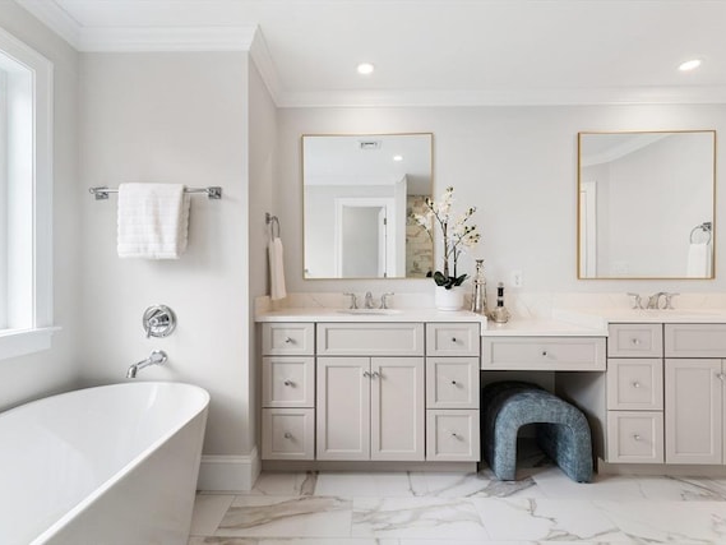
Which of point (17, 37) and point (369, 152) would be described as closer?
point (17, 37)

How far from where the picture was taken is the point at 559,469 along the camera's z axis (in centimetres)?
242

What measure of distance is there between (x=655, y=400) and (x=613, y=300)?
755mm

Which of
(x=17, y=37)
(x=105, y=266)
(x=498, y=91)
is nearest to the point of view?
(x=17, y=37)

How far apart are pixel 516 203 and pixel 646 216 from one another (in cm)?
86

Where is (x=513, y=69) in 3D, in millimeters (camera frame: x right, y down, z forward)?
(909, -1228, 2515)

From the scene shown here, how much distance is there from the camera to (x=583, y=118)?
2828 mm

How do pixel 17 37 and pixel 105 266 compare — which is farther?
pixel 105 266

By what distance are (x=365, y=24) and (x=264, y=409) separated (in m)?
2.07

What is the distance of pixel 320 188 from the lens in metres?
2.84

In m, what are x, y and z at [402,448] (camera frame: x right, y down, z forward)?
(0.22, 0.97, 2.28)

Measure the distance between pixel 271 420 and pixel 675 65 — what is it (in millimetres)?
3124

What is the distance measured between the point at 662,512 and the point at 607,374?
2.17ft

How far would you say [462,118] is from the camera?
2.83 meters

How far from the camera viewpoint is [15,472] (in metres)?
1.50

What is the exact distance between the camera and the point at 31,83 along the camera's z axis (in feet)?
5.97

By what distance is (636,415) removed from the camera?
2.28 metres

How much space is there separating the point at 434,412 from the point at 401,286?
894 millimetres

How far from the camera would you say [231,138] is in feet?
6.88

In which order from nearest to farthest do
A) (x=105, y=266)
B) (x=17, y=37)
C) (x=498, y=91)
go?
(x=17, y=37) < (x=105, y=266) < (x=498, y=91)

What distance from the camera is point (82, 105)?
2091 millimetres

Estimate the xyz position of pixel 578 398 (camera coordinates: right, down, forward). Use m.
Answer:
(1.32, 0.78, 2.57)

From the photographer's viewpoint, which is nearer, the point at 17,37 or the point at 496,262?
the point at 17,37
